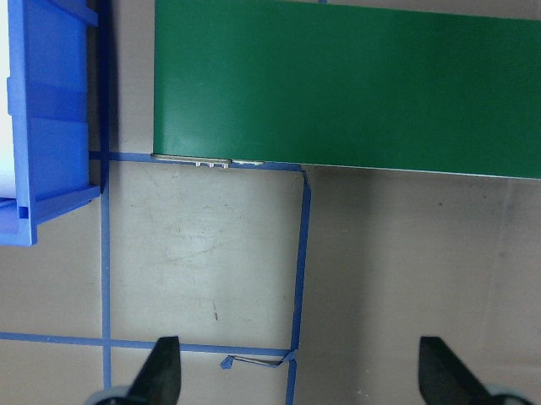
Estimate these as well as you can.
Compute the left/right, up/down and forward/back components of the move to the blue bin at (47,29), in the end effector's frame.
21.7 centimetres to the left, 19.3 centimetres up, 21.3 centimetres forward
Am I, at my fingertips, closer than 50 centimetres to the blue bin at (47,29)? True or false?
true
